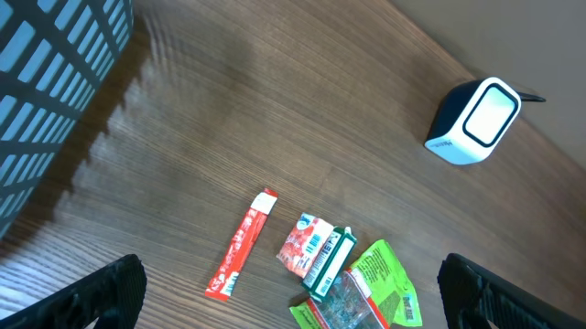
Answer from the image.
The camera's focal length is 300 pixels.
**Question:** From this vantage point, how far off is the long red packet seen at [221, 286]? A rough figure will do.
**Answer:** 37 cm or so.

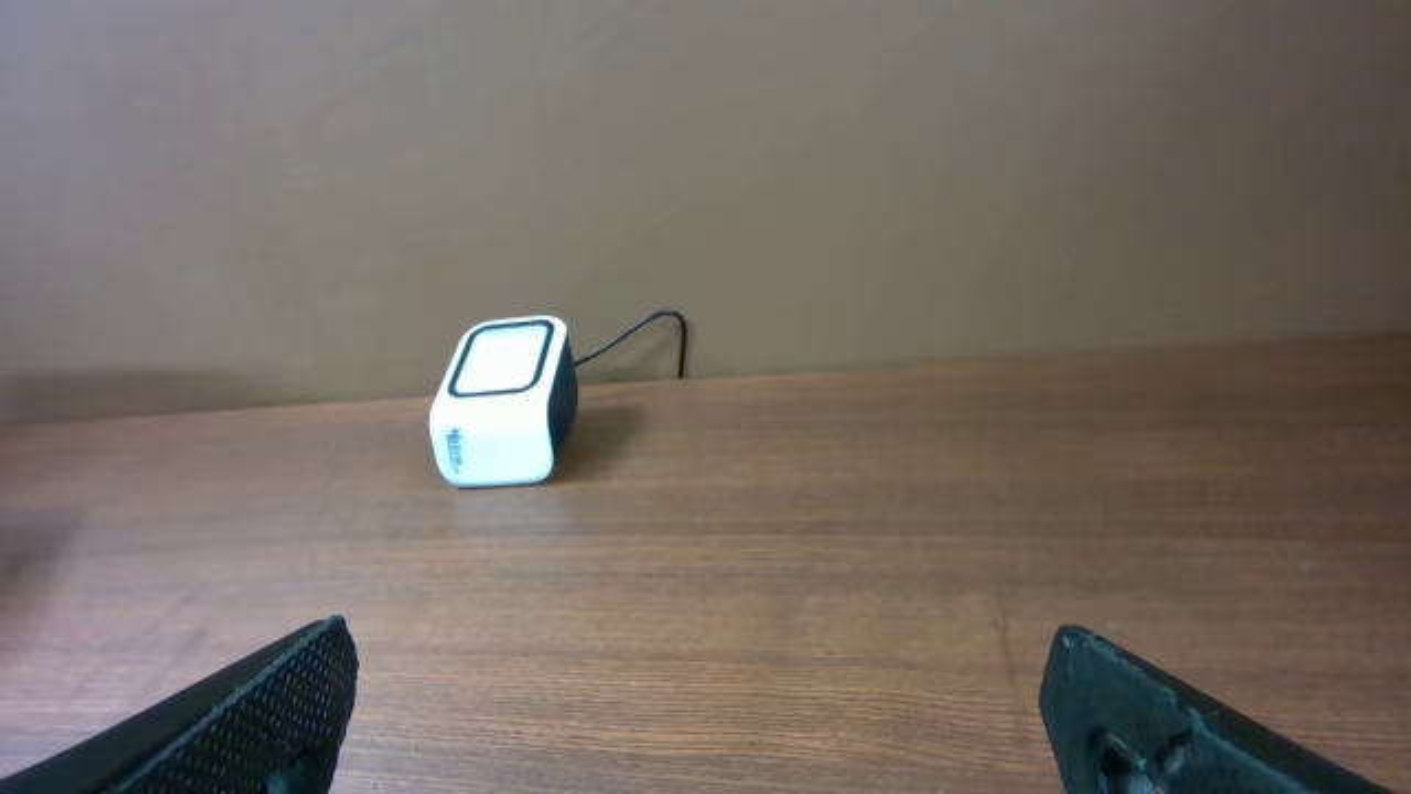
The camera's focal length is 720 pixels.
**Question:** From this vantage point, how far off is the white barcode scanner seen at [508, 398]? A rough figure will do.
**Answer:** 50 cm or so.

